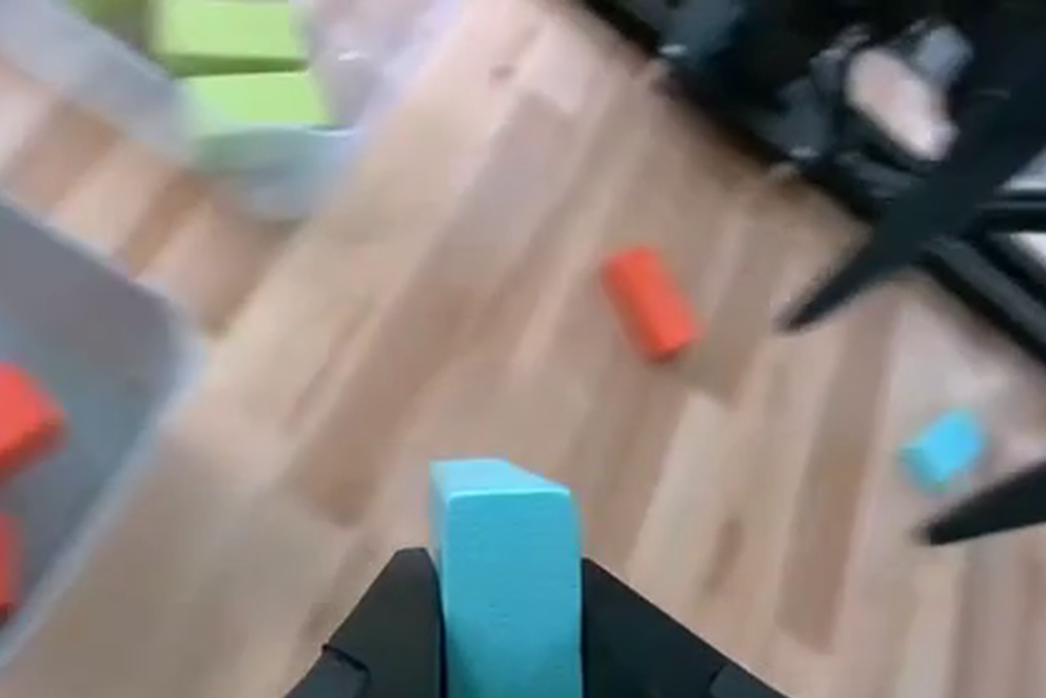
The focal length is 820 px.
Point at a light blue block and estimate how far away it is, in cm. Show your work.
Location: (507, 536)
Endpoints: (444, 613), (579, 607)
Apparent size = √((579 − 444)² + (613 − 607)²) = 135 px
Real size ≈ 1.5 cm
Depth = focal length × real size ÷ apparent size = 820 × 1.5 ÷ 135 = 9.1 cm
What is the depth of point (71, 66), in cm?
34.3
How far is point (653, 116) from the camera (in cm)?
50.3
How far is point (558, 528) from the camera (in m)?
0.09
